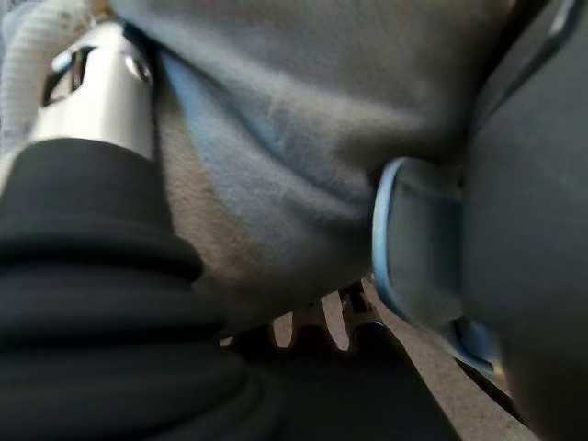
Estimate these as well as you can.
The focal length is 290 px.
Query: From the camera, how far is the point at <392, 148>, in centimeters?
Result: 7.0cm
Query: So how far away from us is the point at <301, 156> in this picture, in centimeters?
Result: 6.9cm
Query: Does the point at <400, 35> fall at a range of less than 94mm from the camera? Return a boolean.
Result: True
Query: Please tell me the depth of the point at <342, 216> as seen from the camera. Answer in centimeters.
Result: 7.4cm
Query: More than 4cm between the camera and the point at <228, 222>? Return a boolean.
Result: True
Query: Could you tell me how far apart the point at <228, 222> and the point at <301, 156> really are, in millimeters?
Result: 25mm
